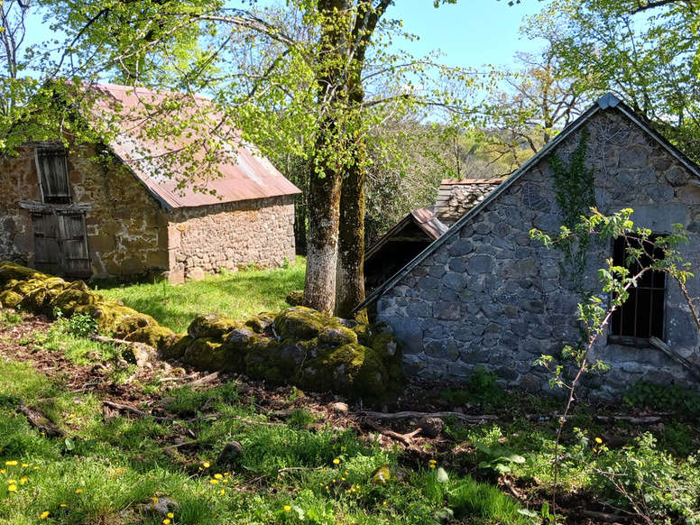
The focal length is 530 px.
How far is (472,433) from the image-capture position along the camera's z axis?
21.2 ft

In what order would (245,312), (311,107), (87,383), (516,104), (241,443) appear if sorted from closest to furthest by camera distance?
(241,443) < (87,383) < (311,107) < (245,312) < (516,104)

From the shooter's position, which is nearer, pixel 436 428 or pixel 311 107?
pixel 436 428

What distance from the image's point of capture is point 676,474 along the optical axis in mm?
4719

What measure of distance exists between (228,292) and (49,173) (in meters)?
6.77

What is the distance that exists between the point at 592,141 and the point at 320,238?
17.0 ft

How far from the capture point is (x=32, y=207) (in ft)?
52.8

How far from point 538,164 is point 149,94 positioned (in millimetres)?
13873

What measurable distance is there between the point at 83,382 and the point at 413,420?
4579mm

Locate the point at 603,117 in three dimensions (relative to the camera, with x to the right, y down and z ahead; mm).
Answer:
(3431, -1958, 7032)

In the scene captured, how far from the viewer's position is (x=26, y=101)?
29.7ft

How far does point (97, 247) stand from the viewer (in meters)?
15.8

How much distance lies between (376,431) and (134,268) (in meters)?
11.2

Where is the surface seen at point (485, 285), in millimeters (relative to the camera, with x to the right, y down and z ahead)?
(2032, 337, 7928)

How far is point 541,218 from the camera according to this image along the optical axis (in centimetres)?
753

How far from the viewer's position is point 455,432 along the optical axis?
6.52 meters

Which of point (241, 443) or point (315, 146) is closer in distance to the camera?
point (241, 443)

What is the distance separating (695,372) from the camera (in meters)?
7.09

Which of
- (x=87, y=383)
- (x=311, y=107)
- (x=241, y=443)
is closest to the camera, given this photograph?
(x=241, y=443)

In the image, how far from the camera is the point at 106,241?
15.6 meters

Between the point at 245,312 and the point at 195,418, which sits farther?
the point at 245,312

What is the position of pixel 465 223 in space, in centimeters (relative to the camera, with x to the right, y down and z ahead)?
(172, -59, 782)

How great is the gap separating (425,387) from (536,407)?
1604 mm
